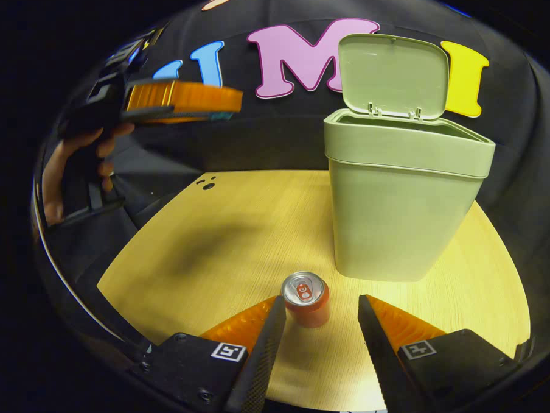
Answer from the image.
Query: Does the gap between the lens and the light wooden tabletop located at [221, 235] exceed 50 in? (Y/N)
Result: N
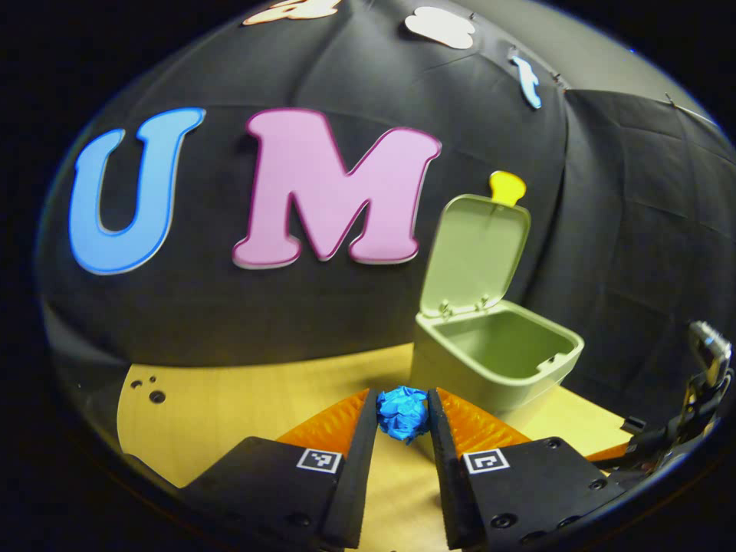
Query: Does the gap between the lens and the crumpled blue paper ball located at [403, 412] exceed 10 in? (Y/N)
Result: N
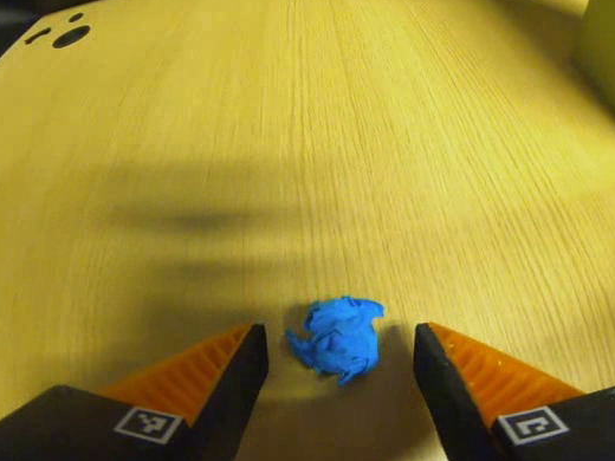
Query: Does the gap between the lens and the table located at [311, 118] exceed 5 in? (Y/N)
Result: Y
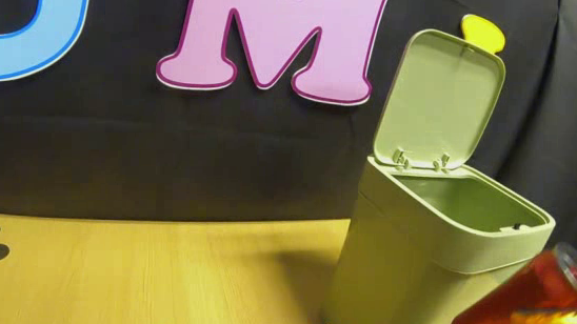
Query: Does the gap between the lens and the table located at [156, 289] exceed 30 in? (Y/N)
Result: N
